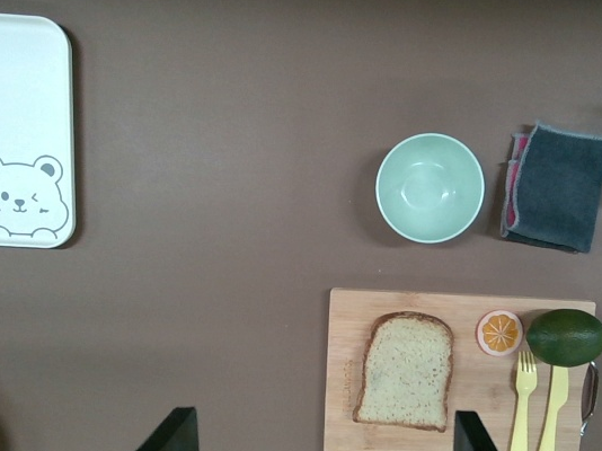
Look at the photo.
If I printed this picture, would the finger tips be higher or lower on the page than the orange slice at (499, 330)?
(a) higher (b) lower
b
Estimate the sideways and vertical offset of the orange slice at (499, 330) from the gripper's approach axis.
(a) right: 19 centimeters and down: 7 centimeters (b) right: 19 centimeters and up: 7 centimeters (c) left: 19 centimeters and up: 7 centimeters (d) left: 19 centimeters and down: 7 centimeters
a
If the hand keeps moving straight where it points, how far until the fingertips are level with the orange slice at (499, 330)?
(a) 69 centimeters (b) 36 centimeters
b
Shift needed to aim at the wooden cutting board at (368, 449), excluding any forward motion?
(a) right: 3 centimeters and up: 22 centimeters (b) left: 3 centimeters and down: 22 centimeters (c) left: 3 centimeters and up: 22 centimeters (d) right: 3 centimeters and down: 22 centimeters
d
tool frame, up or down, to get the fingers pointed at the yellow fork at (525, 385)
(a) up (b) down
b
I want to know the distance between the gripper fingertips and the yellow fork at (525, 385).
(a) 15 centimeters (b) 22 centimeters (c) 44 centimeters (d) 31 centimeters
c
